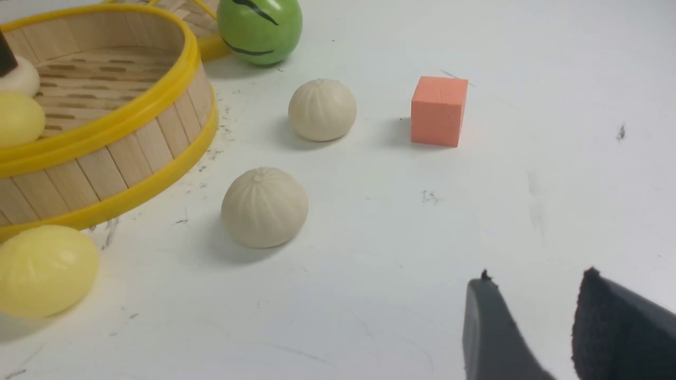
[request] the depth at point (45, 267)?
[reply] 25.3 cm
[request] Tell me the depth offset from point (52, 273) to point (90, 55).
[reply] 18.3 cm
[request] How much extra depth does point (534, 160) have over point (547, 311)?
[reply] 8.3 cm
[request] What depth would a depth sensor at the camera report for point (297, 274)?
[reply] 27.6 cm
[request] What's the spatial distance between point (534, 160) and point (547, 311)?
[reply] 12.1 cm
